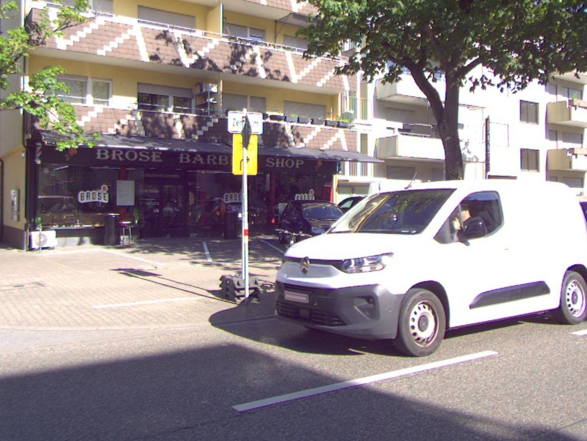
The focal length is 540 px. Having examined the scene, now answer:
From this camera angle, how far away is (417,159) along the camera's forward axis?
2773cm

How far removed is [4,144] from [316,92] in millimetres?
13055

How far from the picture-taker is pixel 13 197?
57.3 feet

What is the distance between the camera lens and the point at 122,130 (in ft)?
55.8

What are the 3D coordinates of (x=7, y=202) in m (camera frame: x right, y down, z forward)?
(-10.86, -0.62, 19.31)

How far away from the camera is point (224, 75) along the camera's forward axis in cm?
2041

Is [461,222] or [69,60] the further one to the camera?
[69,60]

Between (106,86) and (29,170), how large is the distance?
12.8 feet

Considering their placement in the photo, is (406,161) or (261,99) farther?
(406,161)

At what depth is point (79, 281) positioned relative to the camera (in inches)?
384

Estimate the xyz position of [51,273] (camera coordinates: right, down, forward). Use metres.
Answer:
(-4.99, 1.06, 10.67)

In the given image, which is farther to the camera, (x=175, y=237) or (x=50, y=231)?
(x=175, y=237)

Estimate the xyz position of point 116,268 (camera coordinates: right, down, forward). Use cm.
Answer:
(-400, 104, 1179)

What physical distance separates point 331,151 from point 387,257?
16.0 metres

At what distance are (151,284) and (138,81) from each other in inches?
448

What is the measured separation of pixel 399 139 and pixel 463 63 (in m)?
13.2

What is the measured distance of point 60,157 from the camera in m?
16.9

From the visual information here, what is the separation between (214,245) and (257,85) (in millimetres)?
7950

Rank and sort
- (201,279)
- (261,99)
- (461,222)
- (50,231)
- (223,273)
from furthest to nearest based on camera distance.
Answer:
(261,99)
(50,231)
(223,273)
(201,279)
(461,222)

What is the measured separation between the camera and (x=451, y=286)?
19.5 feet

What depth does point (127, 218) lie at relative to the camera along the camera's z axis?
19.1 metres

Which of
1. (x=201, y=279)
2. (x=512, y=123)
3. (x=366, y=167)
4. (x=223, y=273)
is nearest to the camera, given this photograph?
(x=201, y=279)

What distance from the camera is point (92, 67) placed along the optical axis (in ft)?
58.3
